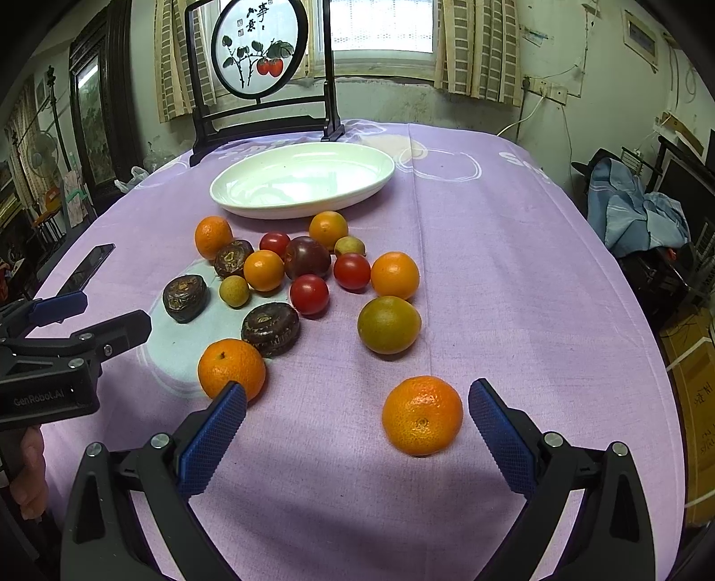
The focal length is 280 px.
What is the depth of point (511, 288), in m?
0.218
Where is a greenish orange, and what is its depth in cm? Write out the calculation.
Location: (389, 325)
Edge pixels: (363, 306), (412, 343)
Size in the image = sqrt((412 - 363)^2 + (343 - 306)^2) = 61 px
True size: about 3.9 cm
Distance from the camera = focal length * true size / size in the image = 280 * 3.9 / 61 = 17.9 cm
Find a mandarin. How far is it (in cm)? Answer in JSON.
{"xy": [422, 414], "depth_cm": 12.6}
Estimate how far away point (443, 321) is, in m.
0.200
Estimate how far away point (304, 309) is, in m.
0.196
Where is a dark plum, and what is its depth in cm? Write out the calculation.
Location: (306, 258)
Edge pixels: (284, 258), (330, 256)
Size in the image = sqrt((330 - 284)^2 + (258 - 256)^2) = 46 px
True size: about 3.6 cm
Distance from the camera = focal length * true size / size in the image = 280 * 3.6 / 46 = 21.9 cm
